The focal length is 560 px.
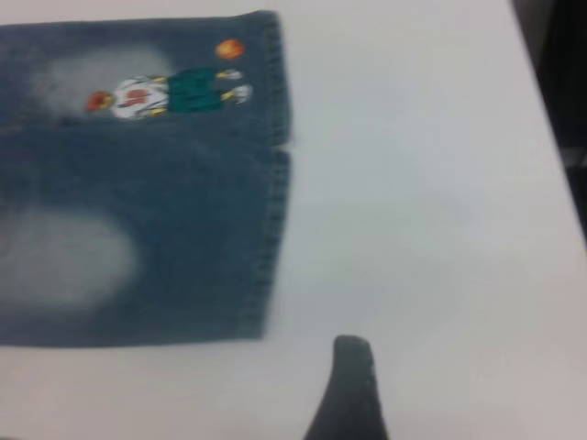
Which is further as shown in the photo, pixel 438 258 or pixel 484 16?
pixel 484 16

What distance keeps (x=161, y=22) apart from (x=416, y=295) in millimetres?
428

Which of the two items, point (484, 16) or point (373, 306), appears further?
point (484, 16)

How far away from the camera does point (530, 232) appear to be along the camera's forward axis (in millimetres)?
460

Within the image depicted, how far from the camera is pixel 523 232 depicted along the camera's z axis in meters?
0.46

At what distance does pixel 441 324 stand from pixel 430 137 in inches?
7.16

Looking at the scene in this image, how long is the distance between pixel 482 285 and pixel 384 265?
0.253ft

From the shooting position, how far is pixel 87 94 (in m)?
0.60

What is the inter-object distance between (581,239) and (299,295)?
0.23 m

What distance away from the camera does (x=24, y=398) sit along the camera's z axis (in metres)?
0.44

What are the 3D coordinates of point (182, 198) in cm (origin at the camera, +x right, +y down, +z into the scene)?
(-9.6, -2.4, 50.6)

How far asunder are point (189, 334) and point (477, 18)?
43.5 cm

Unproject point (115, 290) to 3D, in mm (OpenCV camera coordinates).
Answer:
(-145, 55, 471)

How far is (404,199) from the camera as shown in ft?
1.60

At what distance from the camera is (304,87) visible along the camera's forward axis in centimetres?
56.6

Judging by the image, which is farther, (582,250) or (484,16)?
(484,16)

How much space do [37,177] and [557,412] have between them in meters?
0.48

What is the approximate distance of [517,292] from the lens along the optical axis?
43.6 cm

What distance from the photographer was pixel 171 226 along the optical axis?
49.3cm

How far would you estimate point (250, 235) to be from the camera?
0.48 m

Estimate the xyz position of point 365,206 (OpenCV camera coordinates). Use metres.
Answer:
(0.067, -0.016, 0.488)
